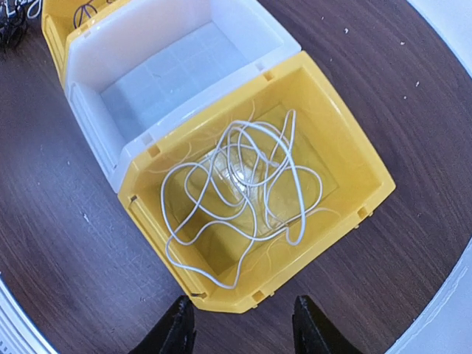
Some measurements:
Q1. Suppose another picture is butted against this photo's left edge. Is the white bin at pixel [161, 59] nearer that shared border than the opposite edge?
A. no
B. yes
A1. B. yes

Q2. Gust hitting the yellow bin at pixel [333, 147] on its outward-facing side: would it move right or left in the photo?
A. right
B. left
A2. B. left

